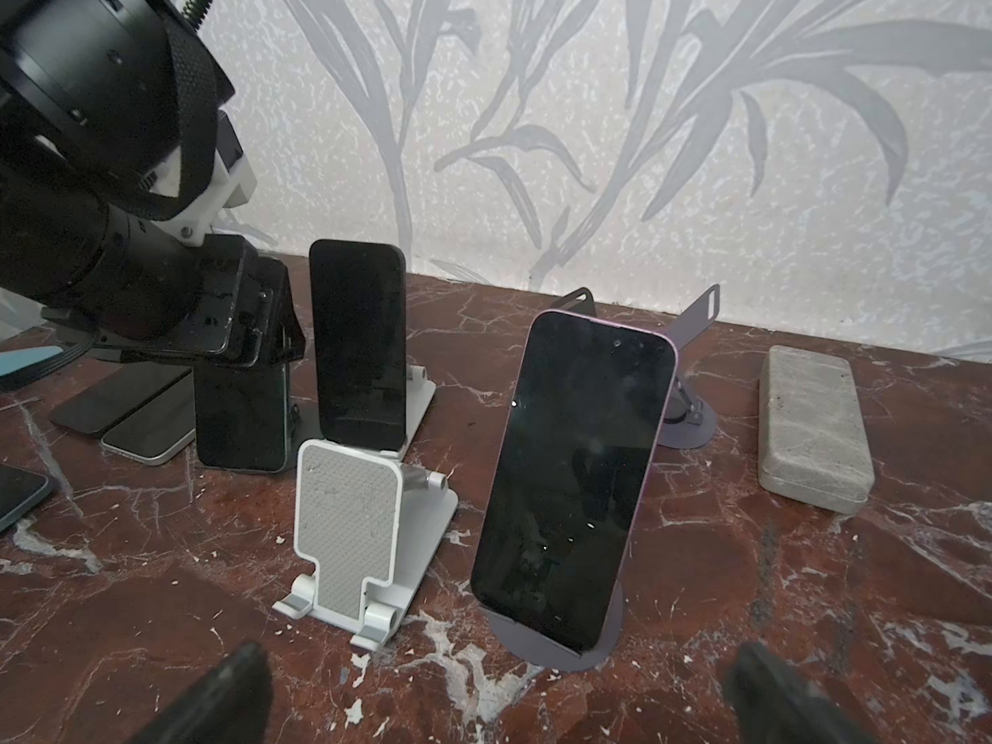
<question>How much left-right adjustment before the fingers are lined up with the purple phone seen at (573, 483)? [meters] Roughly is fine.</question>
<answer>right by 0.04</answer>
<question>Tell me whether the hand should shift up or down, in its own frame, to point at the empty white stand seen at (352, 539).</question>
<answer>down</answer>
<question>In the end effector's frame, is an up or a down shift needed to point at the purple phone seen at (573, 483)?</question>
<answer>down</answer>
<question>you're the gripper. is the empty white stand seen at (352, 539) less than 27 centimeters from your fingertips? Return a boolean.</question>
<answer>true</answer>
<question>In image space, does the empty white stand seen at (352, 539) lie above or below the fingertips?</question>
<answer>above</answer>
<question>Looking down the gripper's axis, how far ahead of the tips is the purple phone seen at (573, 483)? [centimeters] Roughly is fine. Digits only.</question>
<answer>12</answer>
